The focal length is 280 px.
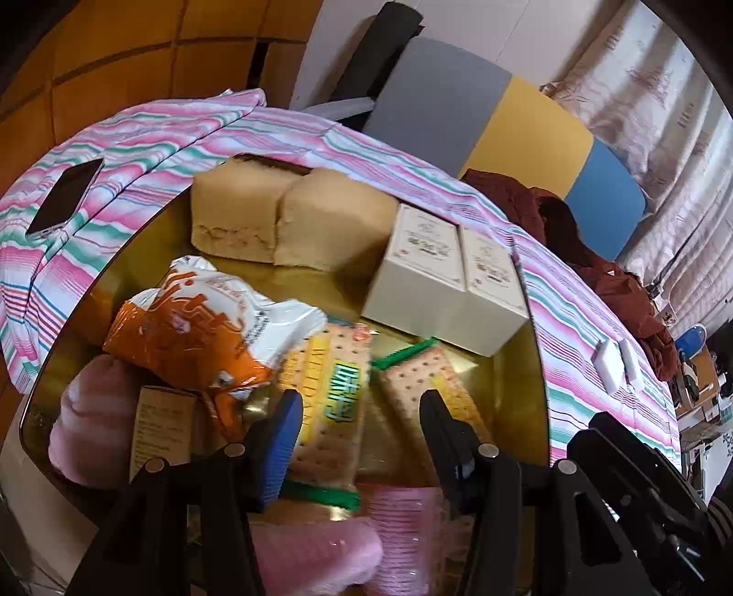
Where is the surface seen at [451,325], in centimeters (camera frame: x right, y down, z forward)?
(6.1, 0.4, 18.3)

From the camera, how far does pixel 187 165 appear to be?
0.255 meters

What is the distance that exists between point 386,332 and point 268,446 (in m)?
0.131

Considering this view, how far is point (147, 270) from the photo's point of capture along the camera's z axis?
5.52 inches

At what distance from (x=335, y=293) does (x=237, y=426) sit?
12.1 cm

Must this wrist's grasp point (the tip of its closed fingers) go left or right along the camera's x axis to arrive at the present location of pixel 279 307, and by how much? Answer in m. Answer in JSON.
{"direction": "left", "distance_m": 0.040}

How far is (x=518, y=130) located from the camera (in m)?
0.676

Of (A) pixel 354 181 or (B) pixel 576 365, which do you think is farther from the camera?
(B) pixel 576 365

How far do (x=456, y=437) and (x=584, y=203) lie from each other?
111.9cm

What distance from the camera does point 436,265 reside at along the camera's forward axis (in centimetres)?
16.5

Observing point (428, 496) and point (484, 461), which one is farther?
point (428, 496)

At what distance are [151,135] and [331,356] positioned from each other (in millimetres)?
437

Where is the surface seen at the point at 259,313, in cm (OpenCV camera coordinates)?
(-4.7, -0.3, 12.6)

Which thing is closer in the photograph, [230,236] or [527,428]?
[527,428]

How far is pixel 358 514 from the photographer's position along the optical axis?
0.357 ft

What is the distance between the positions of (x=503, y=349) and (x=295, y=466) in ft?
0.572

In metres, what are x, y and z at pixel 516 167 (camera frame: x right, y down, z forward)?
(0.538, -0.523, 0.752)

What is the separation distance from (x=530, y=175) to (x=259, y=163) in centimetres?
95.1

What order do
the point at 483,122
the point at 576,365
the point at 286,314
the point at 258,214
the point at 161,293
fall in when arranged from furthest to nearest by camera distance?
1. the point at 483,122
2. the point at 576,365
3. the point at 258,214
4. the point at 286,314
5. the point at 161,293

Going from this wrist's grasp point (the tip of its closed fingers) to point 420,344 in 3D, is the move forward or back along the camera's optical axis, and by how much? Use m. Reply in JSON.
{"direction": "forward", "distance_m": 0.046}

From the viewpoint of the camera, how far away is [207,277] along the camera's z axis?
0.113m

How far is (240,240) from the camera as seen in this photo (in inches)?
6.98

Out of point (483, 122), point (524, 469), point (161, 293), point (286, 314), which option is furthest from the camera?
point (483, 122)

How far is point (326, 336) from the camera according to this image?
0.153 m

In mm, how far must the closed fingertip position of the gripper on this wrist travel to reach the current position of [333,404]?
15

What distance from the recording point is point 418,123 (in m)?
0.774

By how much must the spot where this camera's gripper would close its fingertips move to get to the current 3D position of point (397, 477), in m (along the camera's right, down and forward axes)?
(0.022, 0.055, 0.011)
